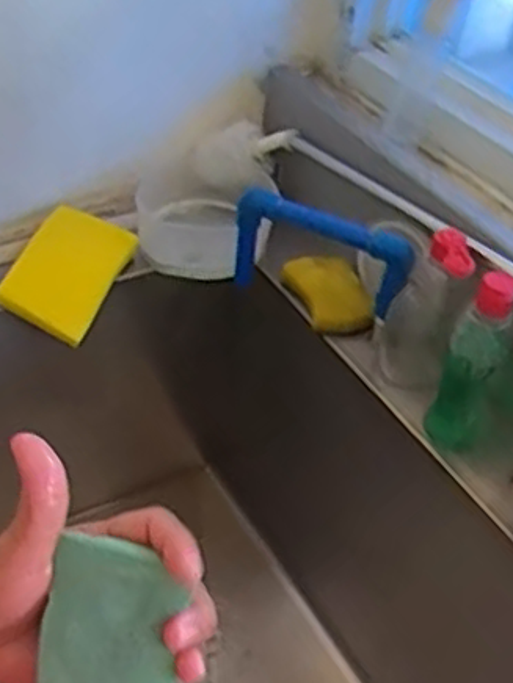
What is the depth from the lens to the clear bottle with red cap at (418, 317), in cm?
80.7
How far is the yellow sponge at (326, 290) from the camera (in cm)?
91.7
